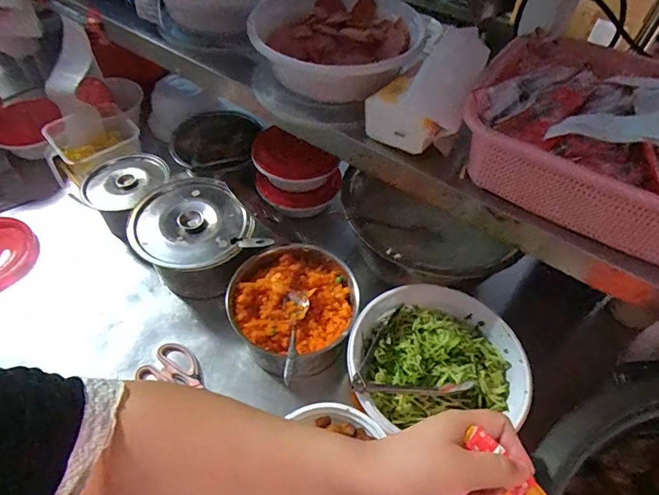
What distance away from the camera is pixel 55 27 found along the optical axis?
3.965 ft

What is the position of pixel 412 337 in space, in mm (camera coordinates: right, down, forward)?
(122, 134, 644)

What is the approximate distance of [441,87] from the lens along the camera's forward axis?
20.60 inches

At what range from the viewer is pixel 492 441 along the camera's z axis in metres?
0.350

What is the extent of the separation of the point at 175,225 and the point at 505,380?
577mm

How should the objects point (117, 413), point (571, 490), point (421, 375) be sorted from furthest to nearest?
point (421, 375)
point (571, 490)
point (117, 413)

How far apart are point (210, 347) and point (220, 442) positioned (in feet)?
1.272

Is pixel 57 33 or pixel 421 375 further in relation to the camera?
pixel 57 33

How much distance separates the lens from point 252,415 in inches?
14.31

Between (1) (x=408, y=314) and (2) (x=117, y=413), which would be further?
(1) (x=408, y=314)

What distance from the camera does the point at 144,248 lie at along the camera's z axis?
0.718 m

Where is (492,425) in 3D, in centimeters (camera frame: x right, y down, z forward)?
(13.4, 14.6, 35.7)

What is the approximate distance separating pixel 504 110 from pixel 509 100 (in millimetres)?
17

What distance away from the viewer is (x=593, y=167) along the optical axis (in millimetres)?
438

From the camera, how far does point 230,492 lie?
13.20 inches

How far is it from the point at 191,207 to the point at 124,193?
0.179 m

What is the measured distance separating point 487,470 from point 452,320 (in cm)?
35.4

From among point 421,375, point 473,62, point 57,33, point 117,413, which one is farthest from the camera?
point 57,33

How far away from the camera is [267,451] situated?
1.098 feet

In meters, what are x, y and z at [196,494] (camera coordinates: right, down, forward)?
(-0.104, 0.193, 0.340)

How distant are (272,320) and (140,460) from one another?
1.107 feet

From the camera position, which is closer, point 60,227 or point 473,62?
point 473,62

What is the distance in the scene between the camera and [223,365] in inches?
27.52
